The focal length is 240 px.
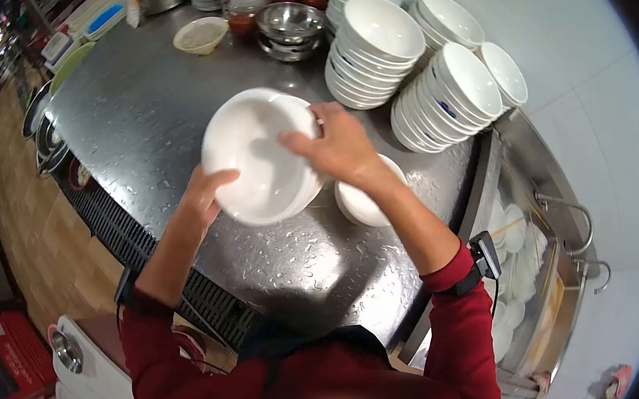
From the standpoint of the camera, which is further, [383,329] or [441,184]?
[441,184]

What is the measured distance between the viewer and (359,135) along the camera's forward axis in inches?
10.26

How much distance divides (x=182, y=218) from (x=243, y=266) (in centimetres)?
20.9

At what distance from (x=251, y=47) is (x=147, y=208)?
0.552 m

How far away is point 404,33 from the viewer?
1.283 ft

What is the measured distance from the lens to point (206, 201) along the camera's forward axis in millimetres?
310

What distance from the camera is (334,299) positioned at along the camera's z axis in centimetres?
48.4

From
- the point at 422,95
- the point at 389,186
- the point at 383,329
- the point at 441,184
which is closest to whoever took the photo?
the point at 389,186

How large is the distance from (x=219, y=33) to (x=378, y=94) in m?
0.464

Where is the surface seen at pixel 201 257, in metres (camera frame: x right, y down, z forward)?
(-0.247, 0.121, 0.452)

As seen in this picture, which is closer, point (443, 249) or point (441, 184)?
point (443, 249)

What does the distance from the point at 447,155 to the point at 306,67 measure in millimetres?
463

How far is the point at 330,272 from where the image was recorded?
48.8 centimetres

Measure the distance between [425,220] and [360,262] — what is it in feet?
0.919

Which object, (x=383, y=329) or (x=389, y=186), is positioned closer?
(x=389, y=186)

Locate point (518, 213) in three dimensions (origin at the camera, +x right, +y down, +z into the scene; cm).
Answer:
(69.3, 3.7, 61.6)

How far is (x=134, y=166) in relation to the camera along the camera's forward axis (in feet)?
1.479

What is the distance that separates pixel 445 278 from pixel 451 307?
40mm

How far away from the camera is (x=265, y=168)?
1.127ft

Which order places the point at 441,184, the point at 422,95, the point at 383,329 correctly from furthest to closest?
the point at 441,184 → the point at 383,329 → the point at 422,95

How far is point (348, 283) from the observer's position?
494 mm

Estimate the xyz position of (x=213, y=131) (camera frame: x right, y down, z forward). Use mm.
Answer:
(-144, -95, 297)

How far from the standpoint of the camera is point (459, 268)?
256mm
